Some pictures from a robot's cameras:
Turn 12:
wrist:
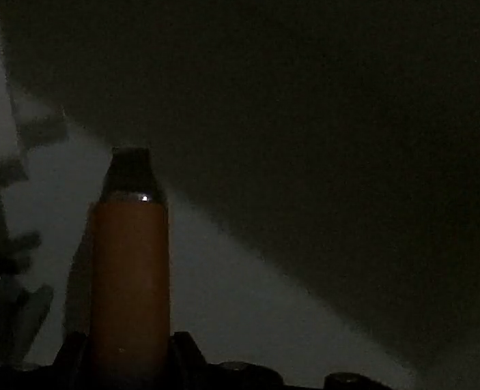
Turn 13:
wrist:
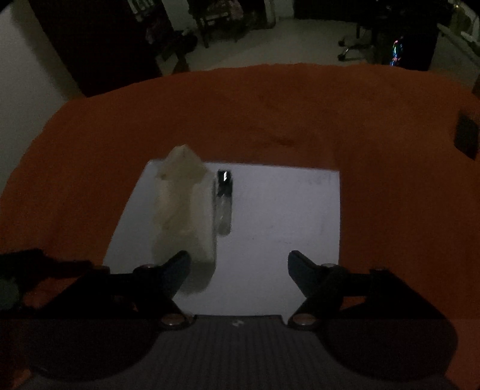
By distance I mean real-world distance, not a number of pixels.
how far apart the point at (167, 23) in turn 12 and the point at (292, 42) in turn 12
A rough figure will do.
56 mm

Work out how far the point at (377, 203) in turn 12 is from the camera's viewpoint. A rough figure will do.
218 mm

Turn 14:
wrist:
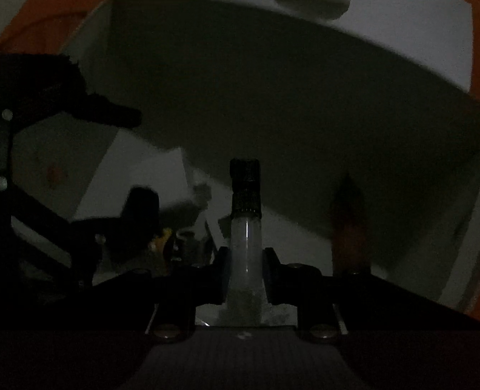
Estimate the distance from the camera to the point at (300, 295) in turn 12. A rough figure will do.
207 mm

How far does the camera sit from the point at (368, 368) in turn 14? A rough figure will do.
41 mm

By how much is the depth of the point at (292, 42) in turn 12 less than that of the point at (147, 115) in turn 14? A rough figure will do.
81 mm

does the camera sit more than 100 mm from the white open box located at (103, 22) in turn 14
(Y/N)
Y

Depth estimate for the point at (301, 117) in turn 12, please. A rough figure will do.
219 mm

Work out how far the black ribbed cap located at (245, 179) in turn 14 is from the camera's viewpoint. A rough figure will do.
144 mm

